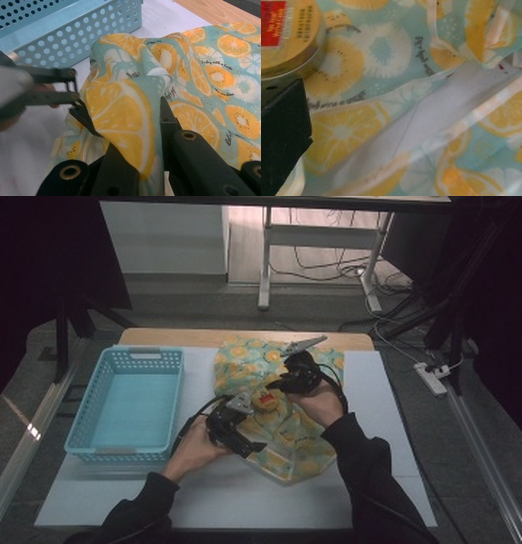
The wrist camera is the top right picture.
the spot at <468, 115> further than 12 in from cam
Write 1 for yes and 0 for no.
0
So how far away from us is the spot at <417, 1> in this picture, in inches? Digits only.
7.9
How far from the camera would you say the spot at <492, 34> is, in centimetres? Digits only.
14.1
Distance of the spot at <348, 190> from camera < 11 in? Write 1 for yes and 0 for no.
1
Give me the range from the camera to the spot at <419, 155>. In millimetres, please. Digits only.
137
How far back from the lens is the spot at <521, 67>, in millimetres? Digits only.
173
